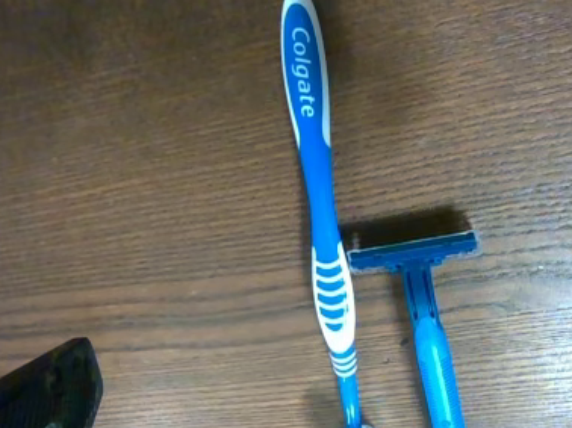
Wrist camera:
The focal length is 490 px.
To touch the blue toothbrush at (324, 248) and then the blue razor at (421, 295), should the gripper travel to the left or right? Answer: Right.
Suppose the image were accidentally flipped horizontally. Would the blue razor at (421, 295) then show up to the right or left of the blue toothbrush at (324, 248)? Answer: Left.
